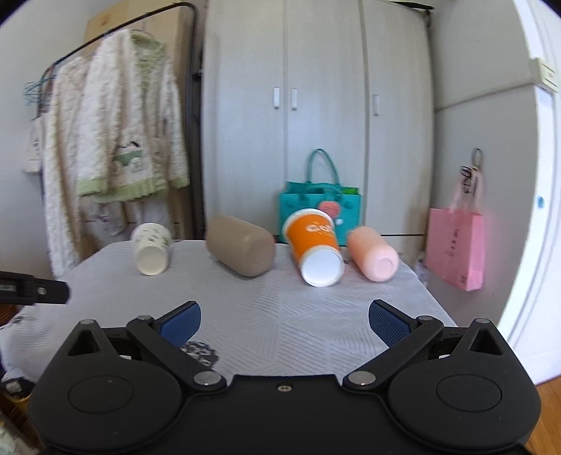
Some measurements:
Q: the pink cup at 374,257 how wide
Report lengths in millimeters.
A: It measures about 56 mm.
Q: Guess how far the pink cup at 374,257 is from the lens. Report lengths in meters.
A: Maybe 0.352 m.
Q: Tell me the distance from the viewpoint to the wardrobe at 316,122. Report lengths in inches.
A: The depth is 38.5 in.
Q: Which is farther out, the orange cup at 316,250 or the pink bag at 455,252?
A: That would be the pink bag.
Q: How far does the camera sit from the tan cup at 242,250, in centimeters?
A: Roughly 35.2 cm.
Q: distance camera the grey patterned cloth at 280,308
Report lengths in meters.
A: Looks like 0.305 m.
